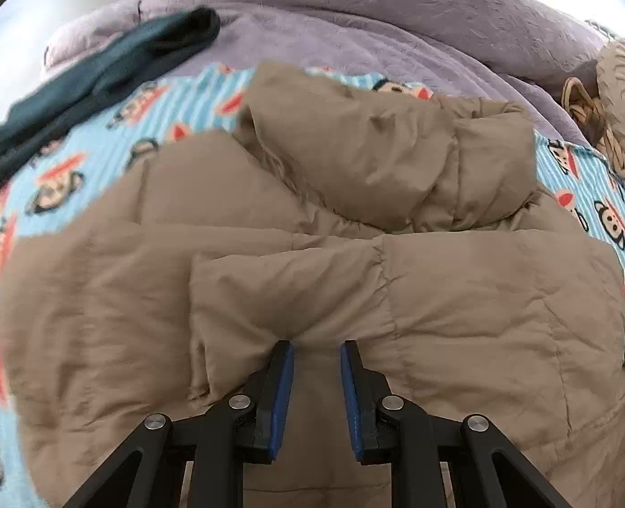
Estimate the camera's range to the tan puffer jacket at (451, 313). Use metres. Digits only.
0.106
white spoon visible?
No.
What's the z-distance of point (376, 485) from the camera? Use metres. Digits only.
0.081
